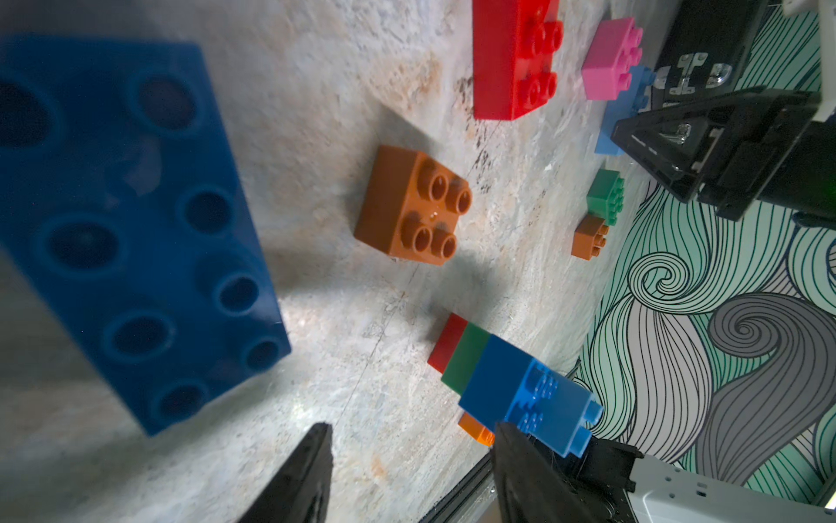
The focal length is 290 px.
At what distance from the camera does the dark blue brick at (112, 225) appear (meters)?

0.044 meters

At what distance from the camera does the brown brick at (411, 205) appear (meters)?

0.094 meters

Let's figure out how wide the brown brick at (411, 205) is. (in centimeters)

3.6 centimeters

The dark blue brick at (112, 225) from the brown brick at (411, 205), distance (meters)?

0.068 meters

